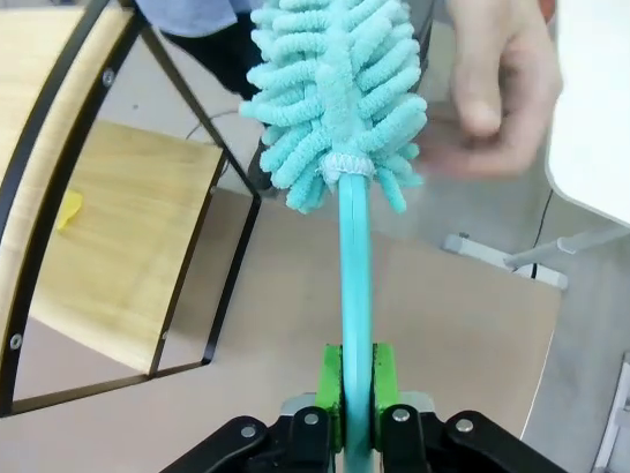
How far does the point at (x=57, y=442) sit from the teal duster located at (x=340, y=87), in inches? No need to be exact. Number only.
25
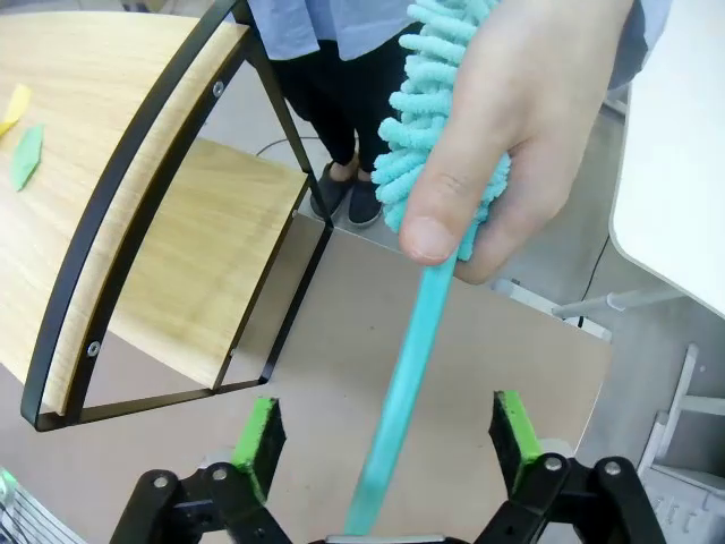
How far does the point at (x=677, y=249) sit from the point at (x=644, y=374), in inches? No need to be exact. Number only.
42
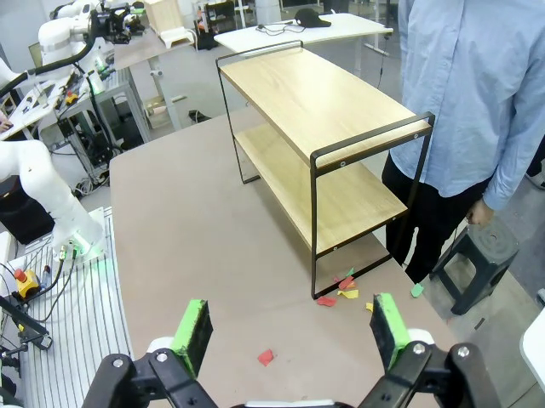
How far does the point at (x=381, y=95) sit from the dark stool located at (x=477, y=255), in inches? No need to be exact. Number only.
37
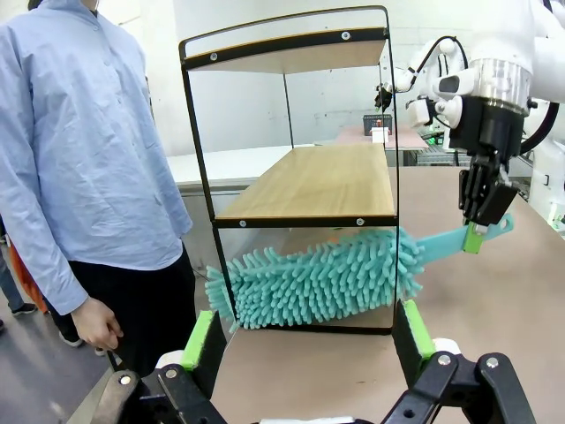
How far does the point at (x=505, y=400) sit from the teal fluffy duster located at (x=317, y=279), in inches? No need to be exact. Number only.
11
